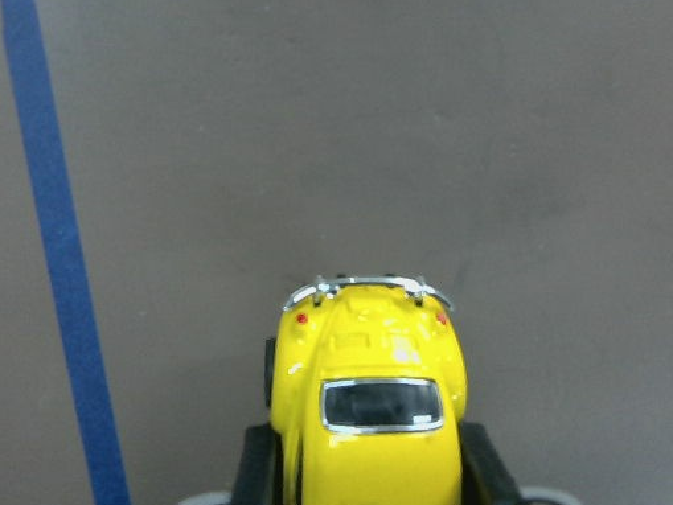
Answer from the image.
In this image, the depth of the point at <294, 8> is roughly 0.175 m.
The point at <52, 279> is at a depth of 0.173 m.
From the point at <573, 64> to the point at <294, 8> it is 0.089 m.
